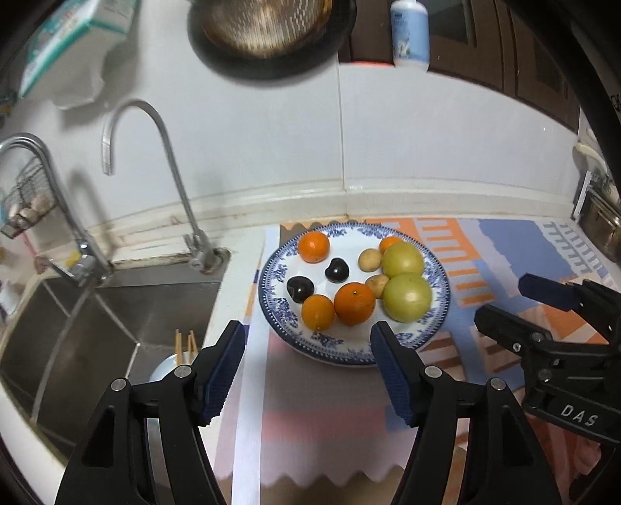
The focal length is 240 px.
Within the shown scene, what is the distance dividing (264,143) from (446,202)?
12.69 inches

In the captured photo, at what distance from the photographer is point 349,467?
0.128 metres

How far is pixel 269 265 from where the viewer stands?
0.944ft

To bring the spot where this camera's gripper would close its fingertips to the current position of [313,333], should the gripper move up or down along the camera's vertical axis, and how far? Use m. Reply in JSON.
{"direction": "down", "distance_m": 0.030}

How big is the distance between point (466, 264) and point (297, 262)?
23.0cm

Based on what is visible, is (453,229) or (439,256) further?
(453,229)

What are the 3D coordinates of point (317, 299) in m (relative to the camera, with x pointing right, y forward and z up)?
(0.009, 0.220, -0.033)

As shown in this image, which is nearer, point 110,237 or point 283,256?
point 283,256

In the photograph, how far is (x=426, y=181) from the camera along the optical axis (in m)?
0.356

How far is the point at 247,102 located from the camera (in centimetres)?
27.3

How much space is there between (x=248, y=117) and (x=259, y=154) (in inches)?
2.41

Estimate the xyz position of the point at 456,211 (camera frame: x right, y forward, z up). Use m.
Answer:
(0.275, 0.373, 0.096)

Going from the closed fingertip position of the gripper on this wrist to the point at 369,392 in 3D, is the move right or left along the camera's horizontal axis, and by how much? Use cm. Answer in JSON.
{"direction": "right", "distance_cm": 5.2}

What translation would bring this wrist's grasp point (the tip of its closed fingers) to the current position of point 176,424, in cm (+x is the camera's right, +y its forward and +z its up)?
(-3.7, -8.2, -1.0)

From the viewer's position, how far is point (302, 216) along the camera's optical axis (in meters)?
0.385

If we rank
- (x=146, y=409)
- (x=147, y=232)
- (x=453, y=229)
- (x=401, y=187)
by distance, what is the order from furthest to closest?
(x=147, y=232), (x=401, y=187), (x=453, y=229), (x=146, y=409)

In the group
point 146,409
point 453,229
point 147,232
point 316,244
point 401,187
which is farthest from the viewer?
point 147,232

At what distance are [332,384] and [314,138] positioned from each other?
315 mm

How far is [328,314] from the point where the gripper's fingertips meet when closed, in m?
0.087

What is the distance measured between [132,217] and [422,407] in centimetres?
52.7

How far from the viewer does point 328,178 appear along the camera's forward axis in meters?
0.358

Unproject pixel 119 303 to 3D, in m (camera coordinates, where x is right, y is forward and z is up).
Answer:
(-0.369, 0.358, -0.077)

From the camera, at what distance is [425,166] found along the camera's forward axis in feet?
1.110

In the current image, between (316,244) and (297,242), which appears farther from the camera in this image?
(297,242)

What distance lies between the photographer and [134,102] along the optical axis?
5.49 inches

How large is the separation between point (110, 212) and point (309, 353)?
0.493m

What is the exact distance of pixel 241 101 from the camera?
27.2 cm
